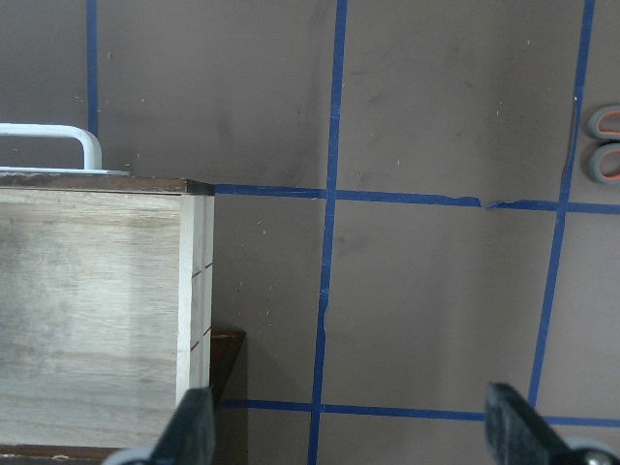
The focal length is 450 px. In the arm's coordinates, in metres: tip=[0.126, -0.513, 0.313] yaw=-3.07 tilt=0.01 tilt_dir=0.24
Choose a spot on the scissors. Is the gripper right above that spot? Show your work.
Scissors: pixel (599, 126)
Where the gripper would land: (328, 257)
Gap right in the image ≈ 0.272 m
Gap up in the image ≈ 0.128 m
Image right, in the arm's axes = (cos(yaw), sin(yaw)) = (cos(-3.07), sin(-3.07)) = (-0.997, -0.072)
Image up, in the arm's axes = (-sin(yaw), cos(yaw)) = (0.072, -0.997)
Move = gap right · image right + gap up · image up = 0.272 · (-0.997, -0.072) + 0.128 · (0.072, -0.997) = (-0.262, -0.147) m
New position = tip + move = (0.126, -0.513) + (-0.262, -0.147) = (-0.136, -0.660) m
Distance to move = √((-0.262)² + (-0.147)²) = 0.300 m
Lined up (within 0.02 m)? 0.300 ≥ 0.02, so no
